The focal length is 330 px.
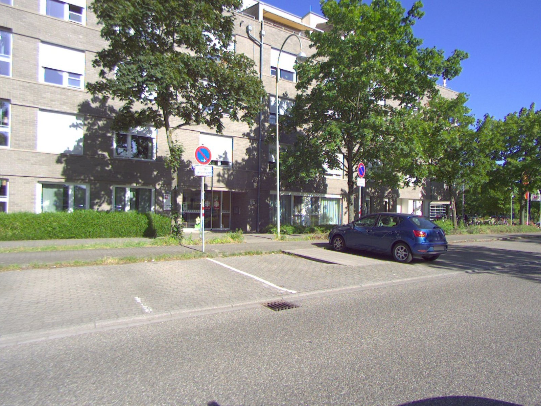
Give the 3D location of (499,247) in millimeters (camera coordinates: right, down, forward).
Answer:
(9564, 1813, 14444)

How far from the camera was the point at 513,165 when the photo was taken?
24.2 metres

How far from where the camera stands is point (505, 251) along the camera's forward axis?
13252 millimetres

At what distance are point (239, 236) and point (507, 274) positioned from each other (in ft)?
27.4

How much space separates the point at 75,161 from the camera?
14.7m

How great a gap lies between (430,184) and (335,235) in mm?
21974

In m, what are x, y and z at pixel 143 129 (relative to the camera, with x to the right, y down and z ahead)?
(-6.44, -3.59, 16.57)

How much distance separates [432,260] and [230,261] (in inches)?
241

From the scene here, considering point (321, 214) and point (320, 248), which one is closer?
point (320, 248)

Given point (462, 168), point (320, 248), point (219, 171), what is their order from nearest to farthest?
point (320, 248), point (219, 171), point (462, 168)

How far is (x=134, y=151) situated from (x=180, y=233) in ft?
27.3

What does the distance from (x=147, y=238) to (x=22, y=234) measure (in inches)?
177

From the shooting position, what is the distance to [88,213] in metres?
12.4

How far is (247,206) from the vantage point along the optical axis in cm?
1983

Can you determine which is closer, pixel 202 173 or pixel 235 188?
pixel 202 173

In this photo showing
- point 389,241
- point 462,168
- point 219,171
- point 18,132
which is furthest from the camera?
point 462,168

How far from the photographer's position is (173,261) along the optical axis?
8.57 metres

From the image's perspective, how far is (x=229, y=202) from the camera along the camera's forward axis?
21362mm

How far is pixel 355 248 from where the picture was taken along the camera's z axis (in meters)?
12.5

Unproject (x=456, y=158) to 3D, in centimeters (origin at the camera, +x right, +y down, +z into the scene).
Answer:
(1079, -248, 1992)

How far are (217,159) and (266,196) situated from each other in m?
3.81

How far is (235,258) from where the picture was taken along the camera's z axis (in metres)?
9.49

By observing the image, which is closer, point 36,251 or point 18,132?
point 36,251
